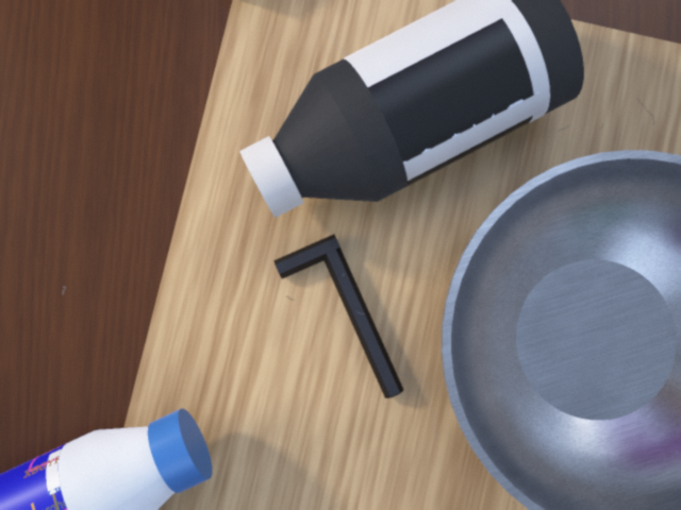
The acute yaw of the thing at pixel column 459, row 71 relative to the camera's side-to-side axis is 28°.
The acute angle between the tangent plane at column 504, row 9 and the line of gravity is 69°.
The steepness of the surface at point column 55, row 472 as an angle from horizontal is 40°.
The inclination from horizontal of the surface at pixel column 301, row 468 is 0°.
